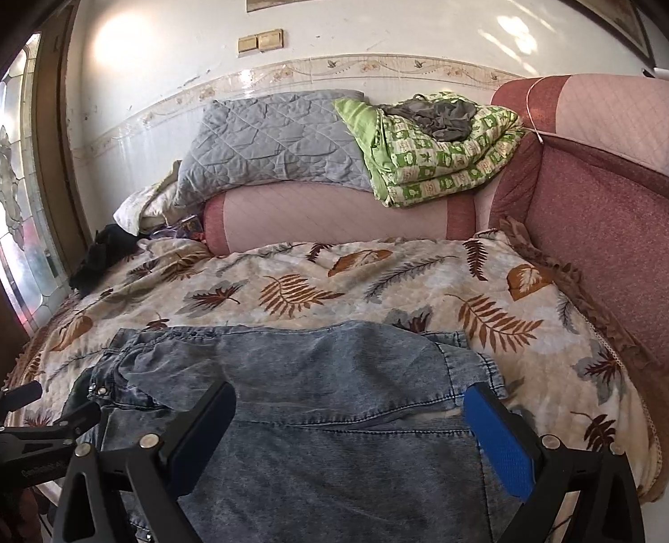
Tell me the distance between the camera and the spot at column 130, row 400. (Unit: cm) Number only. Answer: 28.0
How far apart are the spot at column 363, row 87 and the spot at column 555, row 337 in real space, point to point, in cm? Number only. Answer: 91.8
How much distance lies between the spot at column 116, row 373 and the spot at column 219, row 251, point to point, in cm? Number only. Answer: 51.2
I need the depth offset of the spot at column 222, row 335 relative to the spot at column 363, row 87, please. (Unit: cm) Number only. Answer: -37.5
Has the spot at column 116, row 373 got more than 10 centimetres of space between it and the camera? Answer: Yes.
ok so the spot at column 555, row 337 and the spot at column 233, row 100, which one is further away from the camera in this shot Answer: spot at column 233, row 100
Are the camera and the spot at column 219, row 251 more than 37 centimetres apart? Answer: Yes.
